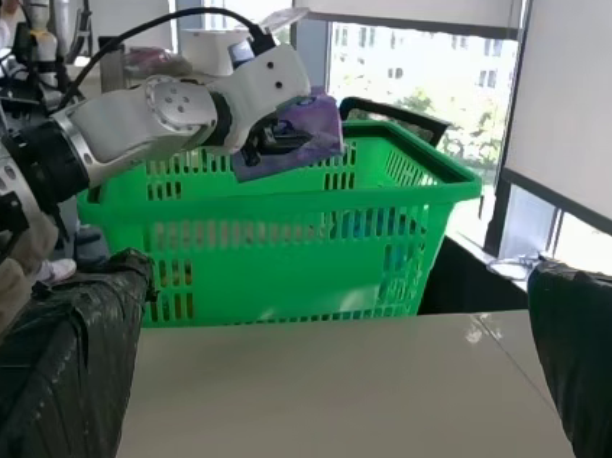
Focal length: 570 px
[request] Tell me which of the packet located at 307,122 and point 61,119 is more distant from the lens.
[reply] It's the packet located at 307,122.
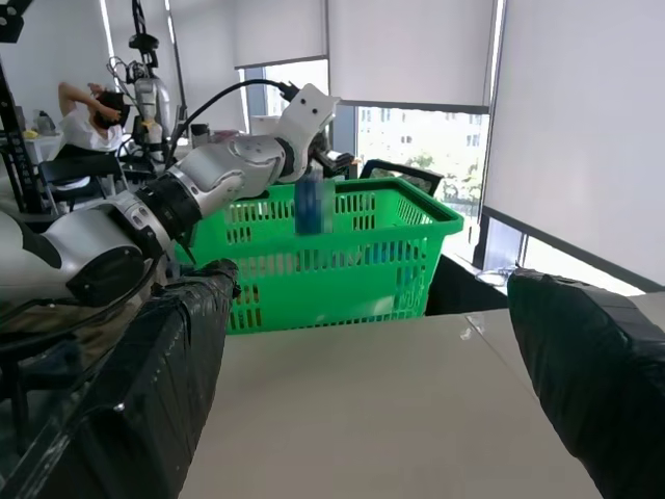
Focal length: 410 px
[request] Tell me which of point 27,241 and point 193,219 is more distant from the lens.
[reply] It's point 193,219.
